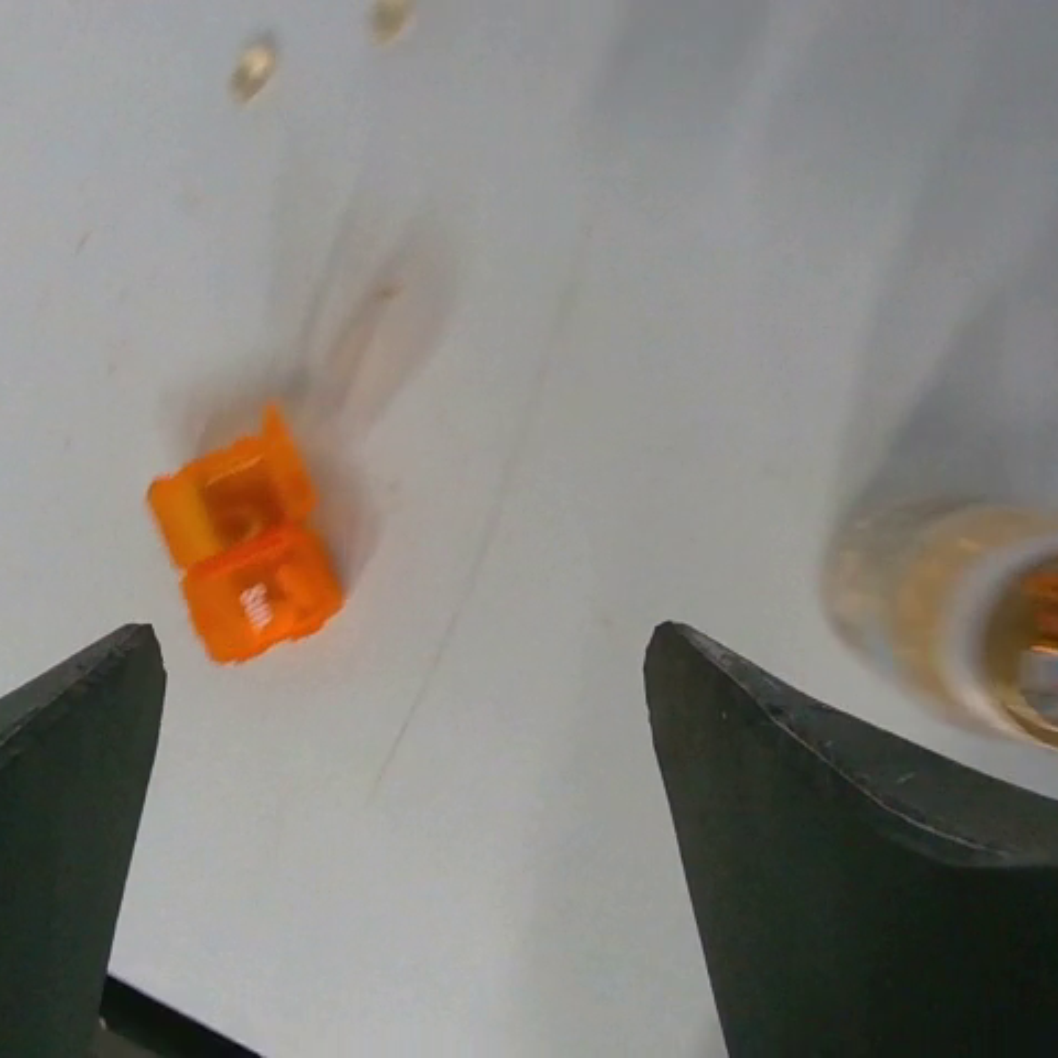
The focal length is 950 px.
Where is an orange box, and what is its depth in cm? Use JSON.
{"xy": [232, 505], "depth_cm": 27.6}
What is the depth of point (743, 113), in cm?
25.6
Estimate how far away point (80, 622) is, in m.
0.305
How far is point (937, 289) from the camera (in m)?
0.249
